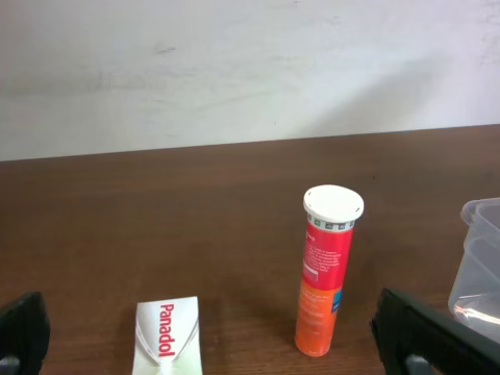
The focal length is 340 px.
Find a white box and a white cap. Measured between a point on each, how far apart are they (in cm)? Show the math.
White box: pixel (168, 318), depth ≈ 26.2 cm
White cap: pixel (332, 203), depth ≈ 20.0 cm
Difference in the image plane ≈ 14.0 cm
Depth difference = 26.2 - 20.0 = 6.2 cm
Straight-line distance = sqrt(difference in the image plane^2 + depth difference^2) = sqrt(14.0^2 + 6.2^2) = 15.3 cm
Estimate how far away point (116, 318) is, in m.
0.30
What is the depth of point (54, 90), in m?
0.56
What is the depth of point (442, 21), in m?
0.55
